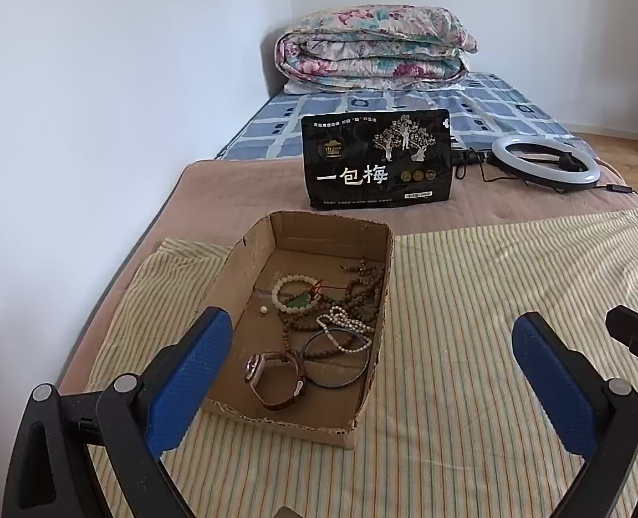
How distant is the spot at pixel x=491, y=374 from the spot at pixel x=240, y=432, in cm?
Around 25.3 cm, point to point.
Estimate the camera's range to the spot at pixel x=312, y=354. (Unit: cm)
Close to 34.7 cm.
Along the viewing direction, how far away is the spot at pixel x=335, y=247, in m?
The depth is 0.448 m.
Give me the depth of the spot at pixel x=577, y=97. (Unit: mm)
Depth: 1363 mm.
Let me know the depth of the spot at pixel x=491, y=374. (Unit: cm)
30.1 cm, roughly.
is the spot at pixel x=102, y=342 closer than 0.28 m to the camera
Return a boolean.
false
